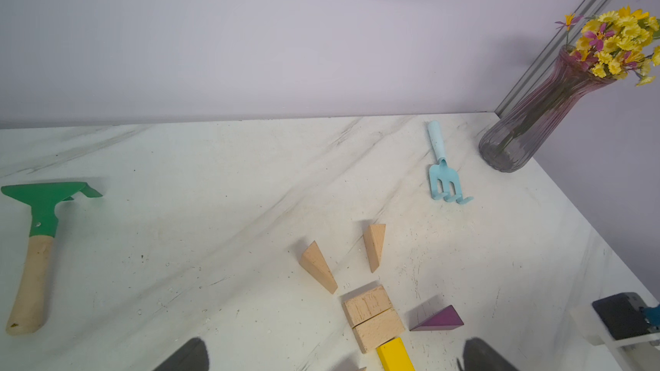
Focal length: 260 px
Q1. Does the green rake @ (42, 206) lie left or right of the jaws?
A1. Left

Q2. Would the gripper still be short of the green rake @ (42, 206) after advancing 0.42 m in the direction it points? (yes/no)
A2. No

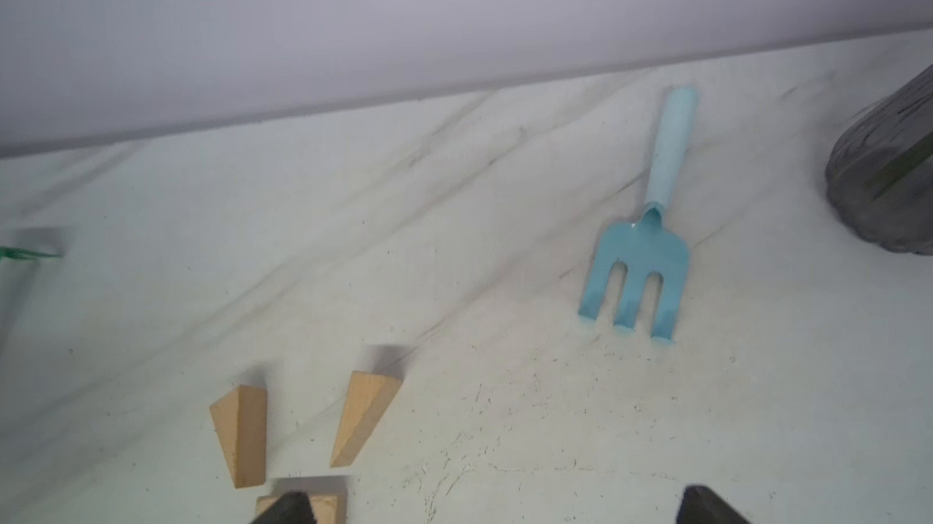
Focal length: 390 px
Q3. Does the hub @ (328, 521) lie left or right of the jaws?
A3. Left

Q4. Would the gripper still be short of the hub @ (328, 521) after advancing 0.078 m in the direction it points? (yes/no)
A4. Yes

